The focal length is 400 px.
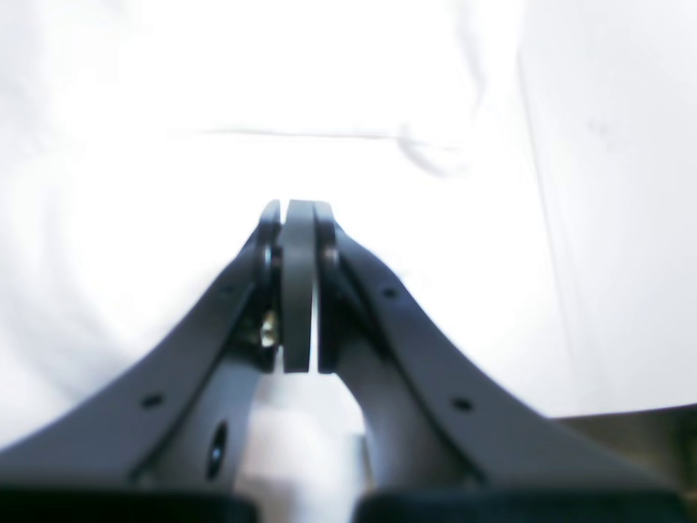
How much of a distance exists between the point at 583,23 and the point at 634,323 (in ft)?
0.463

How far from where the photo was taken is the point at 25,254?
0.132 metres

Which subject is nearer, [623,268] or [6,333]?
[6,333]

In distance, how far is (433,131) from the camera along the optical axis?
0.173m

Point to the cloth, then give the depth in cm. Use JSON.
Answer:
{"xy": [58, 217], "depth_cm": 13.6}

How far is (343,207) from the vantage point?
16.1cm

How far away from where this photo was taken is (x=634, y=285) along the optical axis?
0.178 meters

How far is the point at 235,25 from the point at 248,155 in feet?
0.191

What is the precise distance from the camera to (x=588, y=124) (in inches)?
7.46

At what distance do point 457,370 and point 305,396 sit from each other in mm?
94

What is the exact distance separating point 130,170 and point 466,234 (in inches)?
5.33

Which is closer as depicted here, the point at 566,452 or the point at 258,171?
the point at 566,452

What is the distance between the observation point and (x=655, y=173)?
0.627 feet

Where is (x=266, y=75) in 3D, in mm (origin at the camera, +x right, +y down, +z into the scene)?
(-34, -77, 163)

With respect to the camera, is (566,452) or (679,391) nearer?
(566,452)

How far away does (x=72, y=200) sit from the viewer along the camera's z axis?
0.138 meters

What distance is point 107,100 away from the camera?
0.486 feet

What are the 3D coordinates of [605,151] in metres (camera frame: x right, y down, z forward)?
(0.113, -0.049, 0.189)
